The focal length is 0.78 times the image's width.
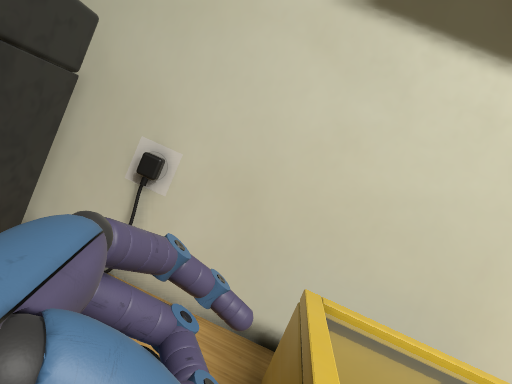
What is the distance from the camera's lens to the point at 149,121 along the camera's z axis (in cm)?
68.6

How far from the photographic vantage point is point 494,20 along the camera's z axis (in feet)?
2.056

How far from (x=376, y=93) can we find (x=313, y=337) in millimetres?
418

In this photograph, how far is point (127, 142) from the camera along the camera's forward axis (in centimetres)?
69.2

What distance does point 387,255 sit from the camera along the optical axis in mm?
660

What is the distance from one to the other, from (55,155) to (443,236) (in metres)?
0.667

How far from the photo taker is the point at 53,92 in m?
0.550

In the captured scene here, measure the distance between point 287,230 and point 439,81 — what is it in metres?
0.338

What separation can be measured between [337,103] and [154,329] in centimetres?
56.1

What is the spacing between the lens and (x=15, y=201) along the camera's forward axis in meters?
0.573

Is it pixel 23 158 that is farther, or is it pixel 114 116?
pixel 114 116

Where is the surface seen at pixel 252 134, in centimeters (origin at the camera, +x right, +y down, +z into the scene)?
(-0.6, -9.5, 67.1)

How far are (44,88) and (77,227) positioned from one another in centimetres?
49.6

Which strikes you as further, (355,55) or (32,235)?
(355,55)

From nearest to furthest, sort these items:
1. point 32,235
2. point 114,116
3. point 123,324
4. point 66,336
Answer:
point 66,336 < point 32,235 < point 123,324 < point 114,116

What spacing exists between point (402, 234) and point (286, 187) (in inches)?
7.98

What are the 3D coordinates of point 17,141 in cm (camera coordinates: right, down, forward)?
(-30.9, -6.5, 52.4)

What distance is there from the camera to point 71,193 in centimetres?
70.6

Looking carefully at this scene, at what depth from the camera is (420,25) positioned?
2.091ft

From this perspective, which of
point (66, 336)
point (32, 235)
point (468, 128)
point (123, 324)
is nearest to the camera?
point (66, 336)

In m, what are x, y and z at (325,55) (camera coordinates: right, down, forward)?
(0.112, -0.221, 0.653)

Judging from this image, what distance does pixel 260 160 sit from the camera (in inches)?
26.44

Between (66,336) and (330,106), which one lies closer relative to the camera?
(66,336)
